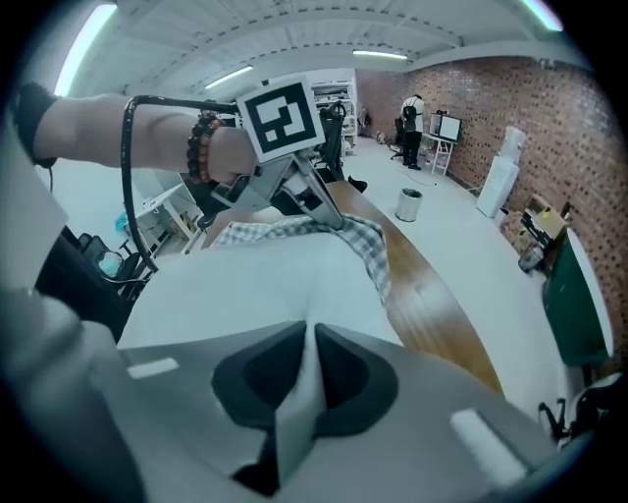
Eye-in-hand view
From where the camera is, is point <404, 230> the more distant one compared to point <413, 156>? No
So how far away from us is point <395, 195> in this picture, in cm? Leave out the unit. 185
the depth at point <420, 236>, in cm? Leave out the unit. 130
